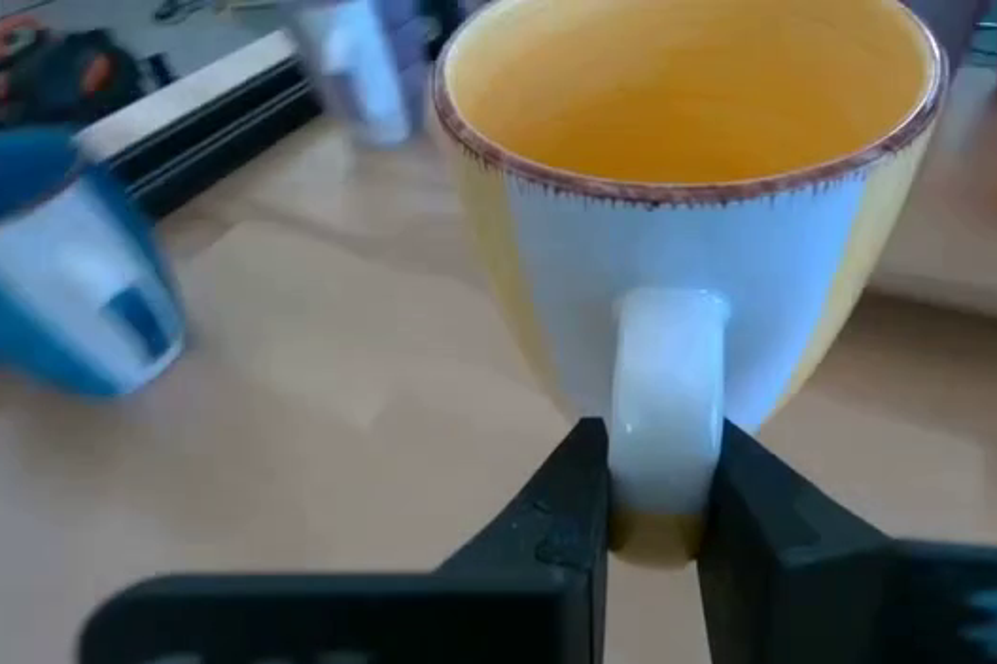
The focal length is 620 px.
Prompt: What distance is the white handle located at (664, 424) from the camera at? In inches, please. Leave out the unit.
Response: 3.4

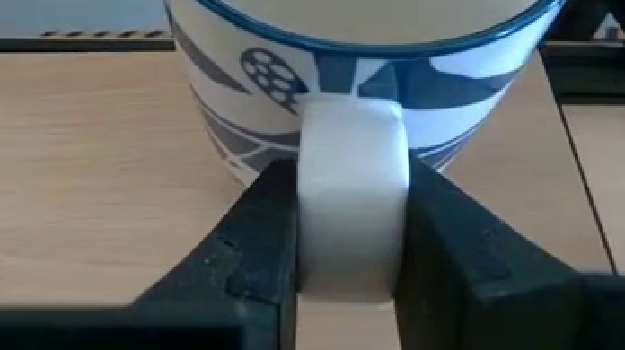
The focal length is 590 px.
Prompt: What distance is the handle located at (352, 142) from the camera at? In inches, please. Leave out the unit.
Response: 3.6

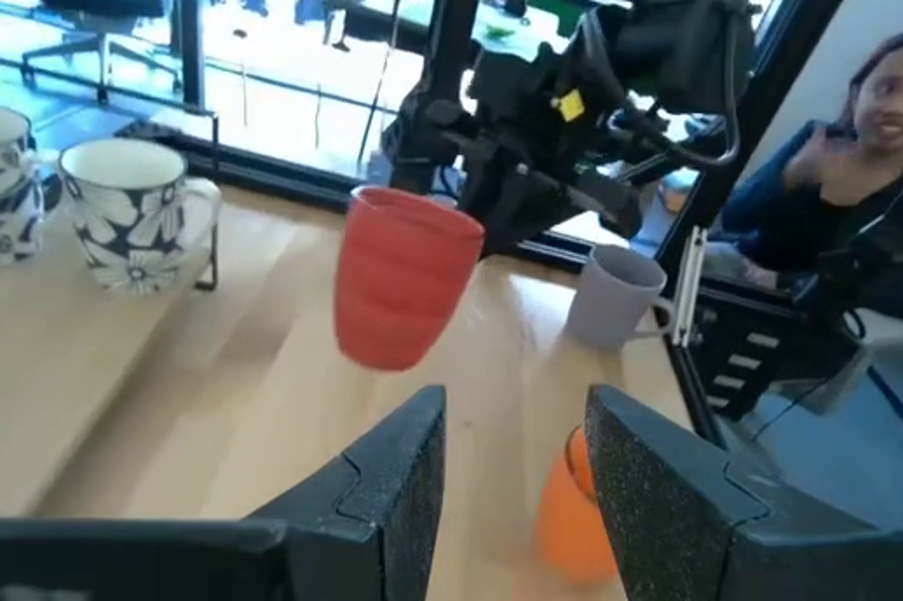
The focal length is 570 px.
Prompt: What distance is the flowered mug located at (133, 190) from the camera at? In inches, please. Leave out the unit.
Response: 15.9

